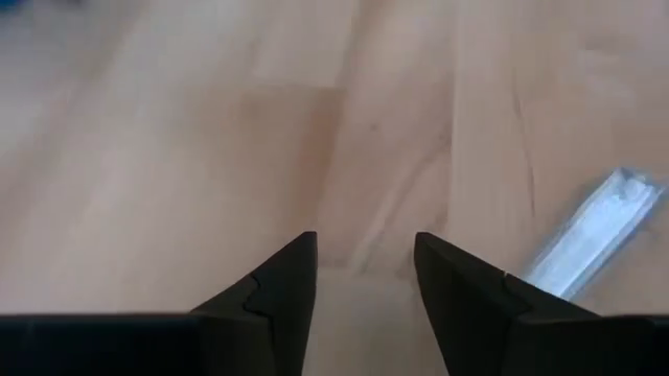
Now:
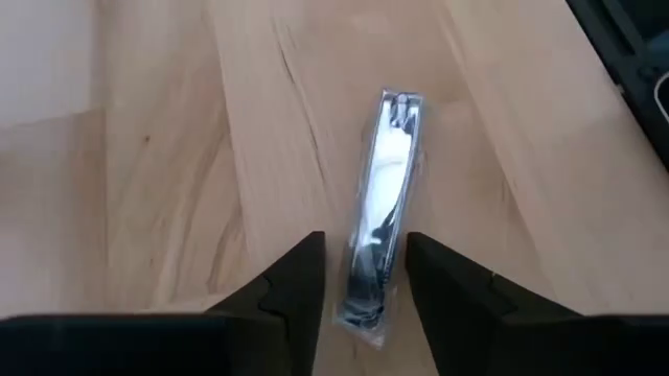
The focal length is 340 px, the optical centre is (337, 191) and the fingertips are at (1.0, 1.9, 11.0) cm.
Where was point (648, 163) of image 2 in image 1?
out of view
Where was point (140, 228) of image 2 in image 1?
[350, 200]
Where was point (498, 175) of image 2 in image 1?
out of view
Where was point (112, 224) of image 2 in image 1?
[327, 187]
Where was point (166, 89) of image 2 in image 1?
[401, 94]
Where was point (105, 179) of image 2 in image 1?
[331, 147]
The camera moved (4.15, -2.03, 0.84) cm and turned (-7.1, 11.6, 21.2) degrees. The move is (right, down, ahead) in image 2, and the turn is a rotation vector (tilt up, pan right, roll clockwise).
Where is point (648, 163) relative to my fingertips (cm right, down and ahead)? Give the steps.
In image 1: out of view, so can't triangulate
Depth by eye ≈ 11.1 cm
Right of the camera = (x - centre x) * depth / focal length = (648 - 337) * 11.1 / 340 = 10.2 cm
Down from the camera = (y - centre y) * depth / focal length = (163 - 191) * 11.1 / 340 = -0.9 cm
From the fingertips = (right, down, depth) - fingertips = (10.2, -0.9, 11.1) - (1.0, 1.9, 11.0) = (9.2, -2.8, 0.1) cm
Between the fingers? no
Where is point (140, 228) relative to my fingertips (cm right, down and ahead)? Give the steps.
In image 1: (350, 200)
Lens distortion: small
With the camera's turn undone = (350, 200) rotated by (7.1, -11.6, -21.2) degrees = (277, 166)
Parallax in x = 277 - 140 = 137 px
Pixels from centre = 277 - 337 = -60 px
Depth = (focal length * move right - pixels from centre * move ahead) / parallax = (340 * 4.15 - (-60) * 0.84) / 137 = (1411 - (-50.4)) / 137 = 1461.4 / 137 = 10.7 cm
Right of the camera = (x - centre x) * depth / focal length = (140 - 337) * 10.7 / 340 = -6.2 cm
Down from the camera = (y - centre y) * depth / focal length = (228 - 191) * 10.7 / 340 = 1.2 cm
From the fingertips = (right, down, depth) - fingertips = (-6.2, 1.2, 10.7) - (1.0, 1.9, 11.0) = (-7.2, -0.7, -0.3) cm
Between the fingers? no
